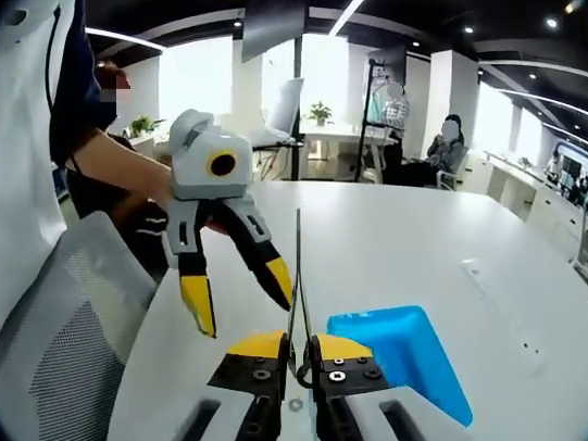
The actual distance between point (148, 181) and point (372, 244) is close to 40 centimetres.
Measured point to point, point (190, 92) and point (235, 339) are 465 centimetres apart.
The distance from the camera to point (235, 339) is 25 centimetres.
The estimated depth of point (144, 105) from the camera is 343 centimetres.
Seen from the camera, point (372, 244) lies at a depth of 44 centimetres.
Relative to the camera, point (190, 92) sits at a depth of 359 centimetres.
